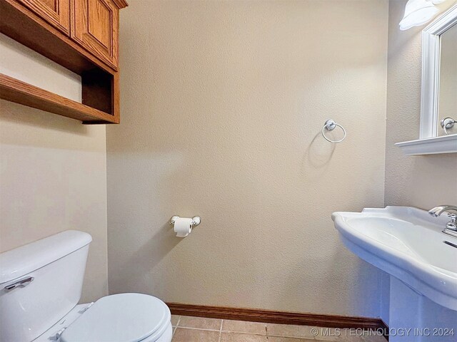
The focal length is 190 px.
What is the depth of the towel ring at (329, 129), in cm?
124.9
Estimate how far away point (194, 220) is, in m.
1.309
